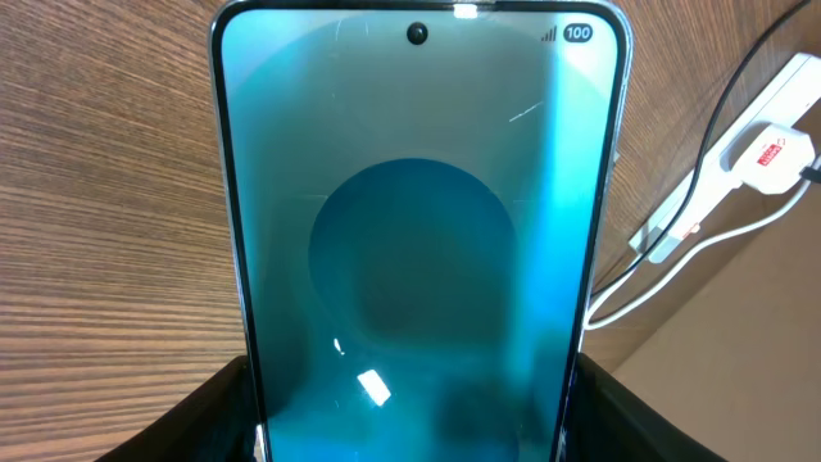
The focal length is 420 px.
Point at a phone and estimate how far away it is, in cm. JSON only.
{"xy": [417, 116], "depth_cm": 7.3}
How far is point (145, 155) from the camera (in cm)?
14.1
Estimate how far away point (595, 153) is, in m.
0.073
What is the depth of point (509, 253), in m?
0.081
